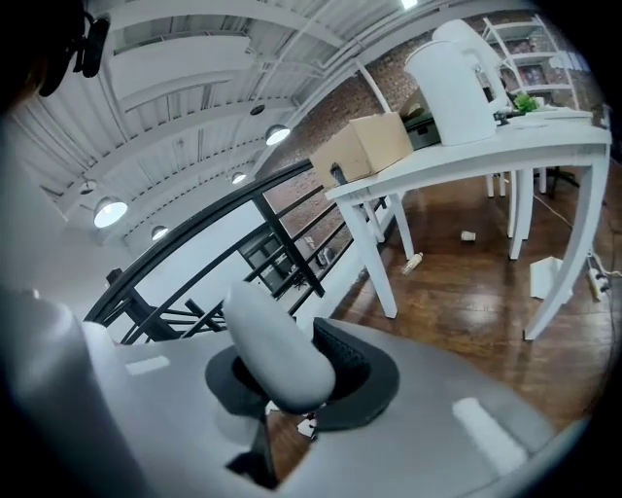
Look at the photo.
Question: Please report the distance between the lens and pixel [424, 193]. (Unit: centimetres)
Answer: 169.2cm.

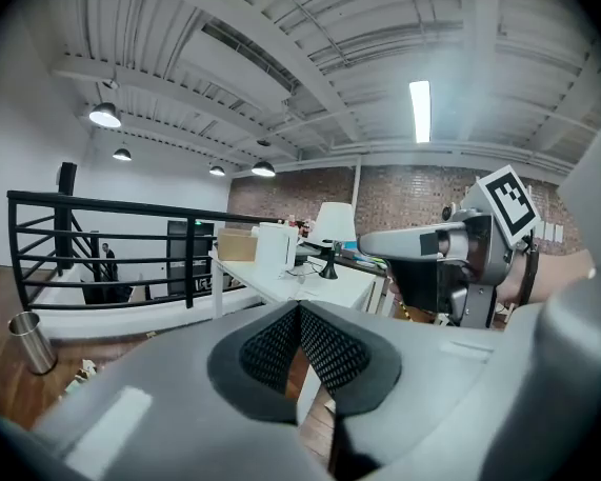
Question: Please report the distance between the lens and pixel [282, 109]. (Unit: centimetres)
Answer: 192.1cm.

